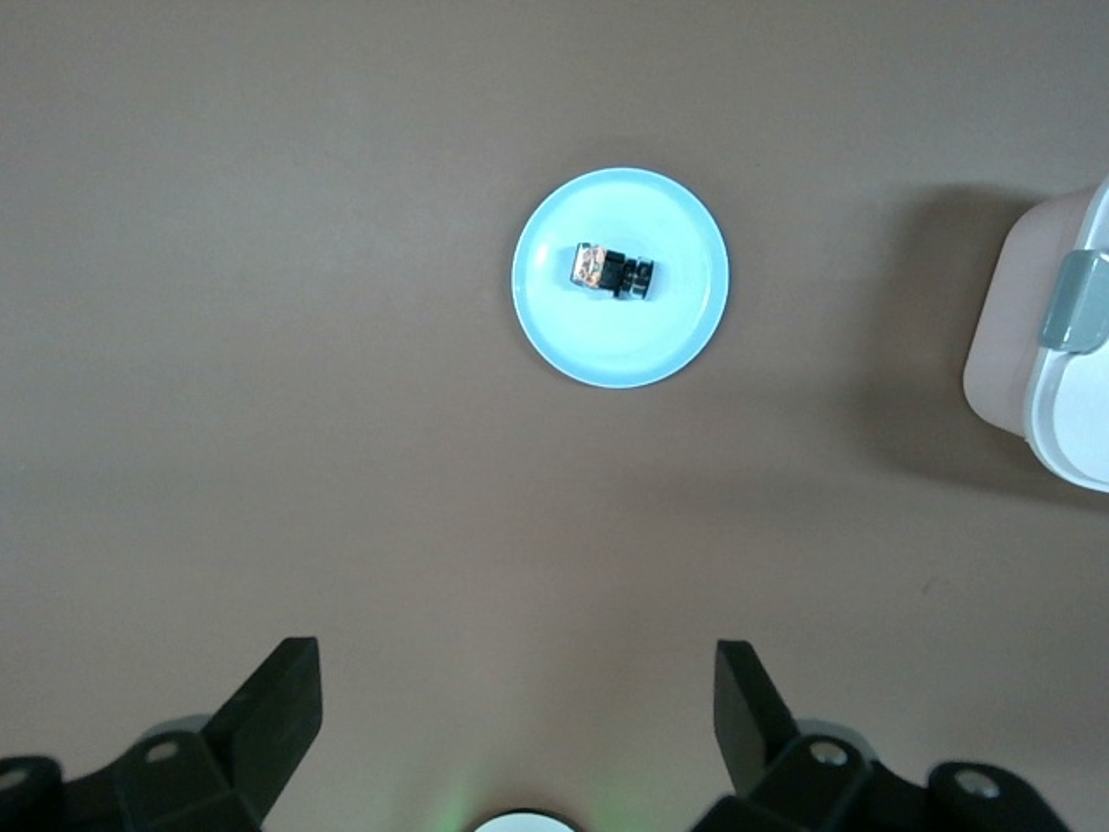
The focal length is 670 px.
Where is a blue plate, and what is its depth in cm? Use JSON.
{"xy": [610, 342], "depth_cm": 60.0}
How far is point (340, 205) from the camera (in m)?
0.59
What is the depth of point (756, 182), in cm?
57.5
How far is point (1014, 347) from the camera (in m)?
0.51
